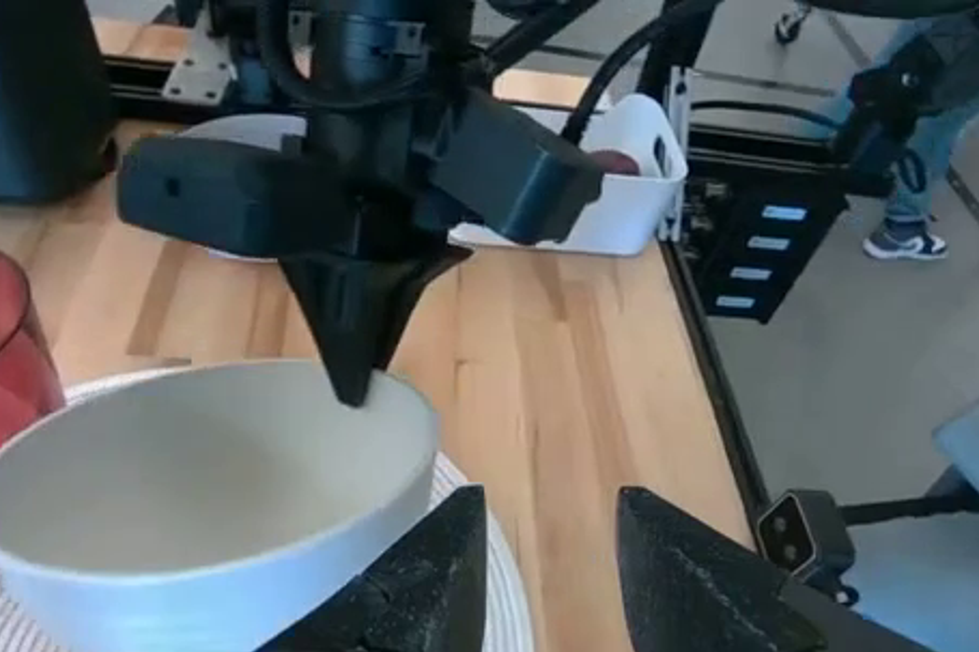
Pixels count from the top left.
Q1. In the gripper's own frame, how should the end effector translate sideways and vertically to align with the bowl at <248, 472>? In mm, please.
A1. Left 114 mm; down 77 mm.

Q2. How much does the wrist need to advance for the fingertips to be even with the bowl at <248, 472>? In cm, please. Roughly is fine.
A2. 17 cm.

